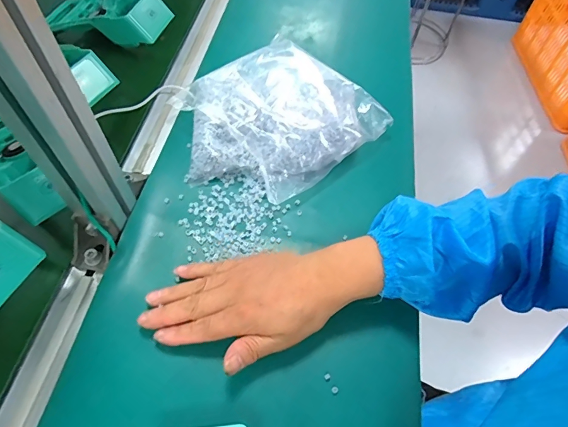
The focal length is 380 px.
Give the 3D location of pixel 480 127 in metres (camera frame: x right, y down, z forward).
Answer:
(0.810, -0.355, 1.580)

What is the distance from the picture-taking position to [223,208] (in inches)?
16.25

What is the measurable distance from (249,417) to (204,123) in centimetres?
29.9

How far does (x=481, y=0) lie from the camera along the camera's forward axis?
1.937 meters

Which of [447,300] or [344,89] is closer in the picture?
[447,300]

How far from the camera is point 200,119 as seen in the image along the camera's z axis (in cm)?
44.2

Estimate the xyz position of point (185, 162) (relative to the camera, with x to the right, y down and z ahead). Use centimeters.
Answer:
(-11.5, -5.9, 44.7)

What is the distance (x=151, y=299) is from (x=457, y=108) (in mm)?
1592

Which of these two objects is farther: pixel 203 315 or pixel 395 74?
pixel 395 74

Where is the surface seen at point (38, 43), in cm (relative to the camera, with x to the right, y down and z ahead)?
(-15.1, -10.4, 23.6)

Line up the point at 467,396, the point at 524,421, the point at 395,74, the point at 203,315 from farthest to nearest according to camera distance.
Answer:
the point at 395,74 > the point at 467,396 > the point at 203,315 > the point at 524,421

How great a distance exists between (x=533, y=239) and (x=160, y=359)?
1.073ft

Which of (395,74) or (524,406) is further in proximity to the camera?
(395,74)

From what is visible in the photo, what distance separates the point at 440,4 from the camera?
2.023 metres

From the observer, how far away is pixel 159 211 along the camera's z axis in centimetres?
40.6

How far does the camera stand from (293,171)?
0.432m

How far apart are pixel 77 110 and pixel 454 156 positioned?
152.5cm

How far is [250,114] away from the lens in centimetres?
43.3

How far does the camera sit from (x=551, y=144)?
1.532m

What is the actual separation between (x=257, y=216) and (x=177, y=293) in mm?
117

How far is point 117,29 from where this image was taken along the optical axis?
53.0 cm

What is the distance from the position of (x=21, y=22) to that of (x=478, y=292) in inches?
14.63

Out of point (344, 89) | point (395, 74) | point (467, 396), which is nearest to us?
point (467, 396)
